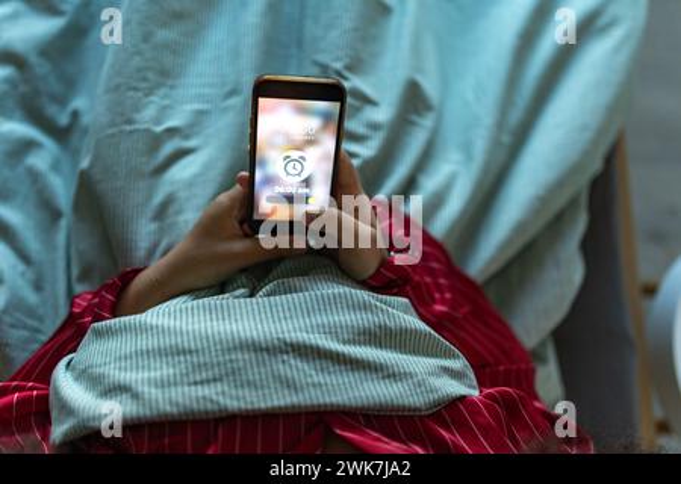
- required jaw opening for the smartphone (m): 0.08
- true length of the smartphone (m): 0.13
